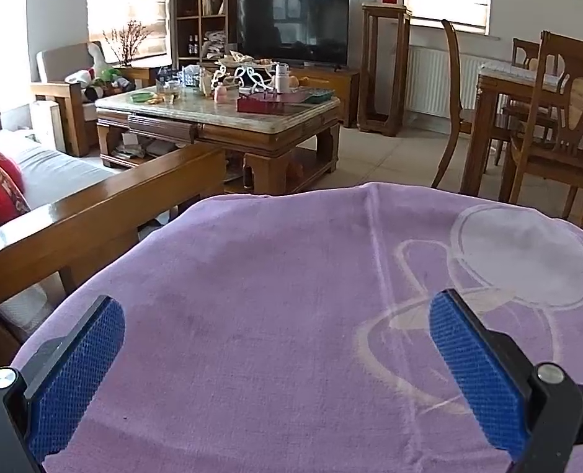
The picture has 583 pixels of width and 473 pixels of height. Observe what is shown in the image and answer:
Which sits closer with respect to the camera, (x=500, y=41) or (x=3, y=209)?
(x=3, y=209)

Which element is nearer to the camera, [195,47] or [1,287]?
[1,287]

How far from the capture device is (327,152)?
2.289 m

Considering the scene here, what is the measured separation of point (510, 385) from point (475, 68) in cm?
347.8

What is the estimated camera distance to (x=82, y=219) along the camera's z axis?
2.421ft

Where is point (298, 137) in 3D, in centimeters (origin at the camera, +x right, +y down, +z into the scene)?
(3.3, -48.3, 183.0)

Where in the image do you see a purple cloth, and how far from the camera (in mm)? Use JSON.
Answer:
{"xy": [286, 273], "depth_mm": 307}

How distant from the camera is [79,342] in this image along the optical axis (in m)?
0.084

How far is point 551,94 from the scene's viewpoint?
1.254 m

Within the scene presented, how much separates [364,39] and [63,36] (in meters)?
2.706

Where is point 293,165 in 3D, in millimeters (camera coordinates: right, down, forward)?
(9, -381, 2032)

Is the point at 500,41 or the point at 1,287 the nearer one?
the point at 1,287

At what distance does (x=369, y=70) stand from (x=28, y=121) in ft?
9.846

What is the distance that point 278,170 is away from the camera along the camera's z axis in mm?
1779

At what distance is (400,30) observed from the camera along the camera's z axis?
8.784ft

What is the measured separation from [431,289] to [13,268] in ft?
2.452

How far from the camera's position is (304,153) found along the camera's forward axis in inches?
90.77

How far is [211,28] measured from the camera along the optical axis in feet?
12.059
